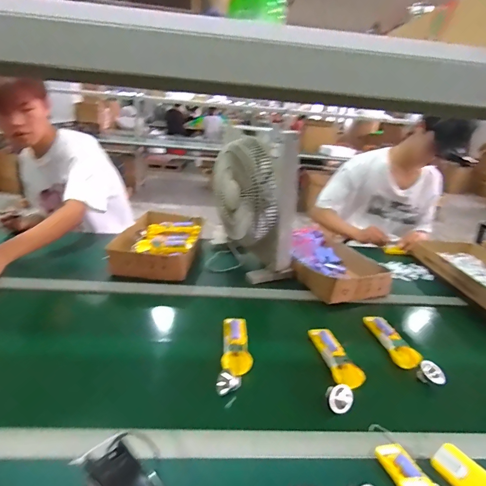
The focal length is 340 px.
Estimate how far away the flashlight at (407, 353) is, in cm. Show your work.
Endpoints: (363, 317), (440, 385)
True span ~ 22.7 cm
Apparent span = sqrt((440 - 363)**2 + (385 - 317)**2) = 103 px
Depth = focal length * true span / apparent span = 340 * 22.7 / 103 = 74.9 cm
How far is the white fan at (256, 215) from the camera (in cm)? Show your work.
Endpoints: (262, 130), (257, 284)
True span ~ 46.3 cm
Apparent span = sqrt((262 - 257)**2 + (284 - 130)**2) = 154 px
Depth = focal length * true span / apparent span = 340 * 46.3 / 154 = 102.2 cm
